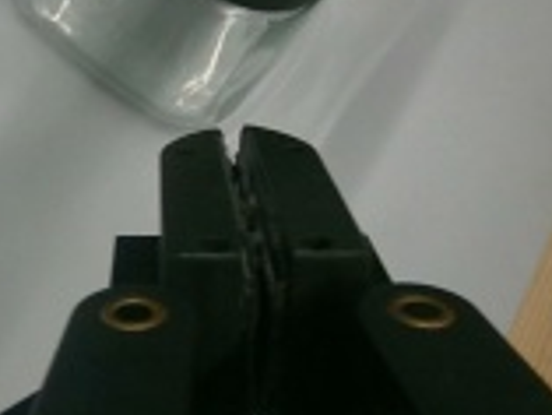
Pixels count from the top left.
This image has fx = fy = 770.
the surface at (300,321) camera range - 64 mm.
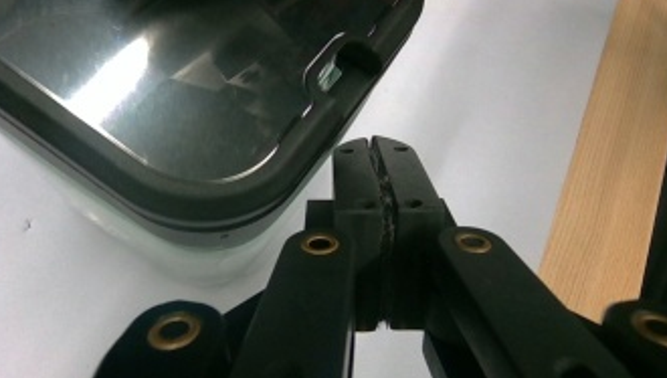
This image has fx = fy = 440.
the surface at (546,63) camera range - 224 mm.
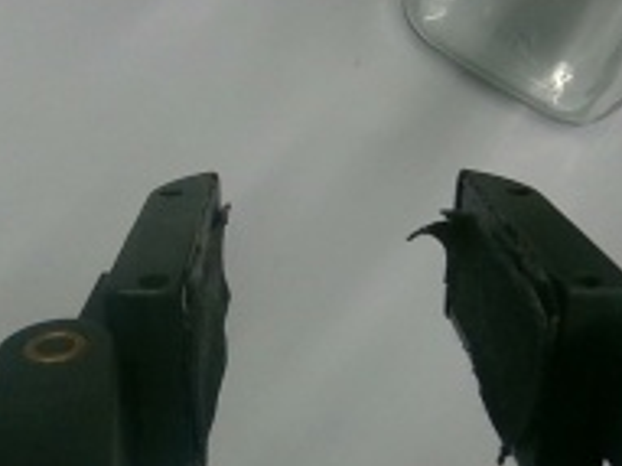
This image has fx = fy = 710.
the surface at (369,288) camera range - 194 mm.
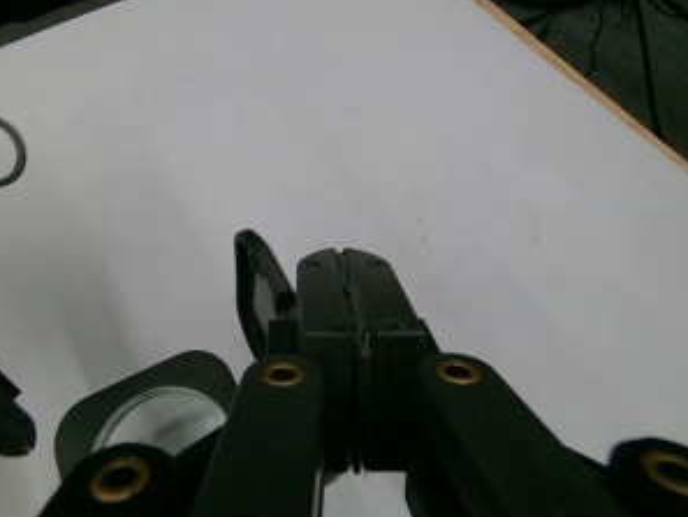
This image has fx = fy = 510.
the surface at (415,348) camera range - 78 mm.
